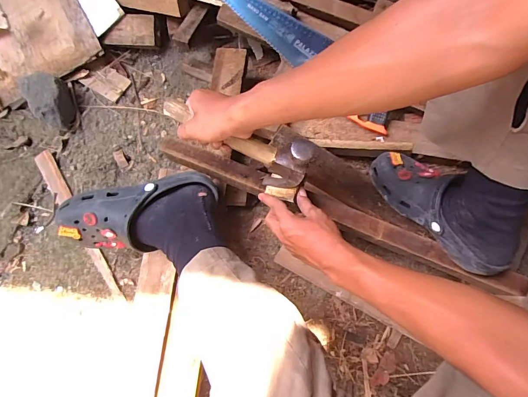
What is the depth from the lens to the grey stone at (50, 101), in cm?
70.2
